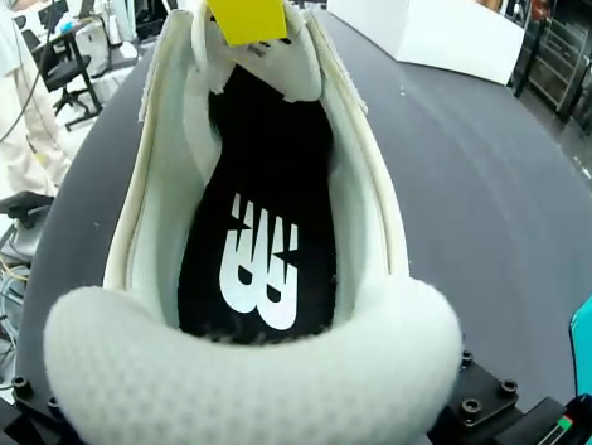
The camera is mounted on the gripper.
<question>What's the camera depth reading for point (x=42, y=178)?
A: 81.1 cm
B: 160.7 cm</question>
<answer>A</answer>
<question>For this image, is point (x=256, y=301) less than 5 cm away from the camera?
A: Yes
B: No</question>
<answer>B</answer>
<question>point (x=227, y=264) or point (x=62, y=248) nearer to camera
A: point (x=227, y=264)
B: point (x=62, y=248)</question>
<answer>A</answer>
